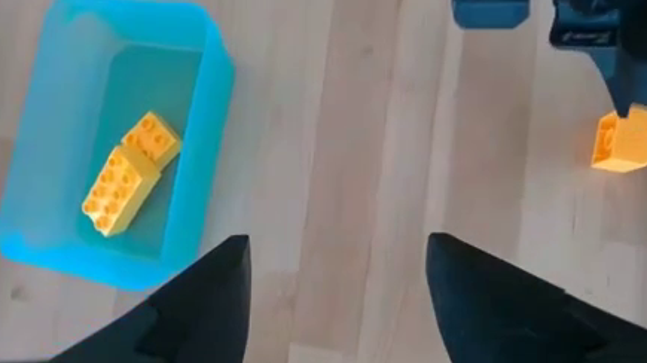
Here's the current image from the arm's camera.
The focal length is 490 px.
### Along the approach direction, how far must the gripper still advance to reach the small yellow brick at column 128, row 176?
approximately 22.2cm

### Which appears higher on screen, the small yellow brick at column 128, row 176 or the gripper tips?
the small yellow brick at column 128, row 176

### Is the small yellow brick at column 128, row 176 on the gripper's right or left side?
left

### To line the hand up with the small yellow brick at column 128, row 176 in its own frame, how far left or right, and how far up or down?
12.7cm to the left; 6.1cm down

